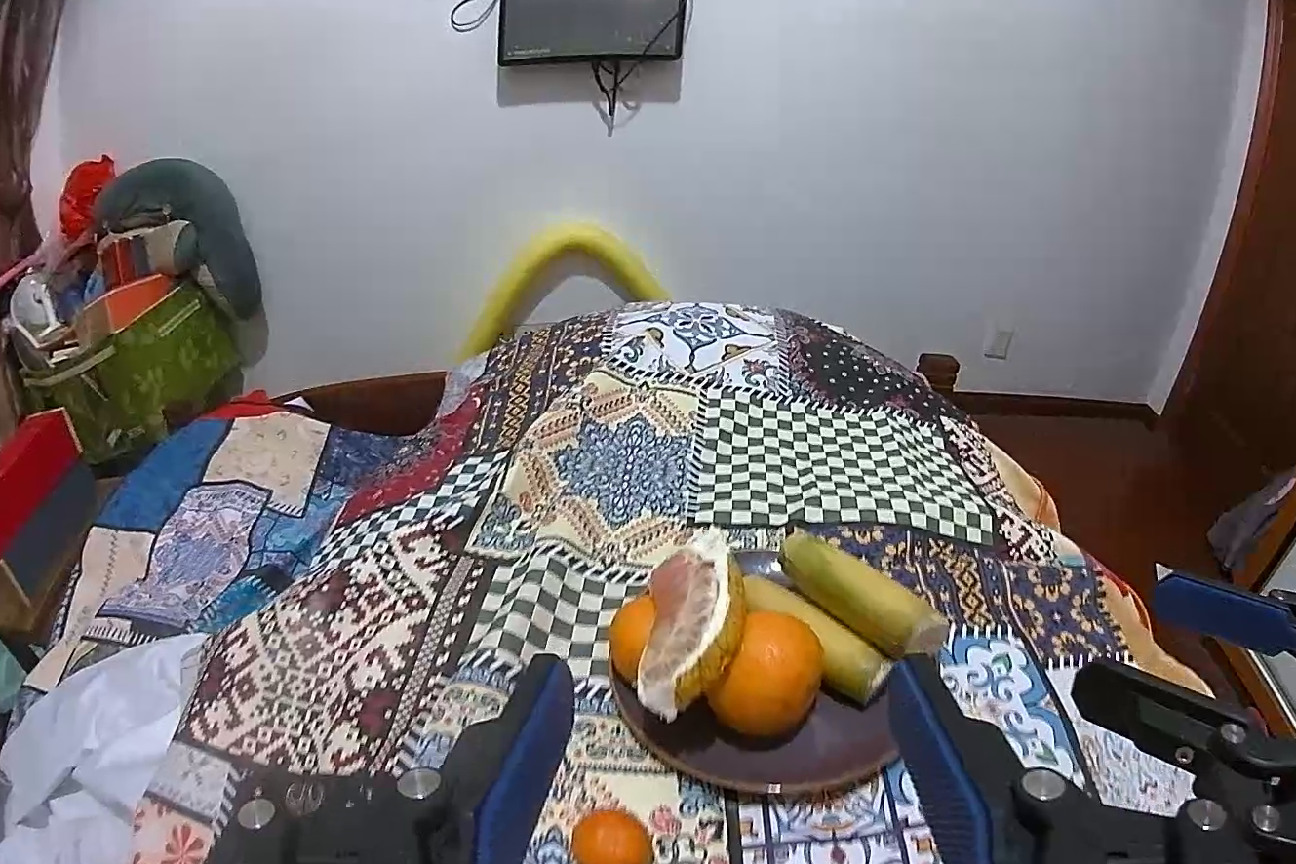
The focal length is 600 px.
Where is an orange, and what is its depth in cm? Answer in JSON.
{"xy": [767, 690], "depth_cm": 28.0}
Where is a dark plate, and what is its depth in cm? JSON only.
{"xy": [843, 743], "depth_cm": 30.5}
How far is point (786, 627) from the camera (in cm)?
29.7
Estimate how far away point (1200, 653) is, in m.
1.160
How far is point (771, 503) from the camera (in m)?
0.490
